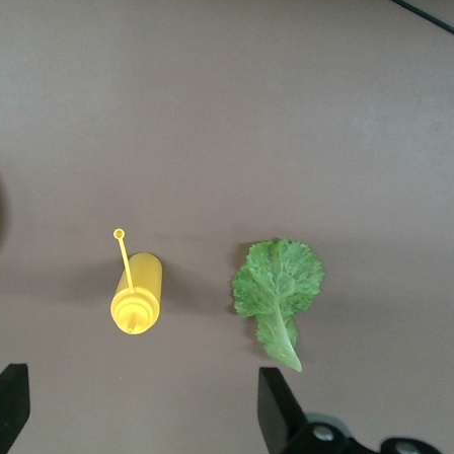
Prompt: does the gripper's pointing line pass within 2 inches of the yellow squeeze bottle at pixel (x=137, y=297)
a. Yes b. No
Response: a

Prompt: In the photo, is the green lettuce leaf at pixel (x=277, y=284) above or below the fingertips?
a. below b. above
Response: b

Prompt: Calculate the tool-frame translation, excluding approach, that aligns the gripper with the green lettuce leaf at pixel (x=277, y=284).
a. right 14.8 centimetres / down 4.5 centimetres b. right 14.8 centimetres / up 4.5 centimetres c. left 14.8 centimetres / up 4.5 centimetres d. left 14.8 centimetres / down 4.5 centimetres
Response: a

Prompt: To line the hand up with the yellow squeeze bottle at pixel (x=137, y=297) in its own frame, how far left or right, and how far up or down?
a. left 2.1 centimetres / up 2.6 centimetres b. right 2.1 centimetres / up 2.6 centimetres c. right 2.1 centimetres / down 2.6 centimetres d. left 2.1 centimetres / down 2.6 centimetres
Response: d

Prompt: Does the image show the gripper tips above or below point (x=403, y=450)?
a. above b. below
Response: a

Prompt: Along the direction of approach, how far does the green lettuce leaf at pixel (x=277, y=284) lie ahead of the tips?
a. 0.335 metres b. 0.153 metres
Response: a

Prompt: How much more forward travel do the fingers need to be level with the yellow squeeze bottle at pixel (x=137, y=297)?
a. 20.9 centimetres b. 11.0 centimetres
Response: a

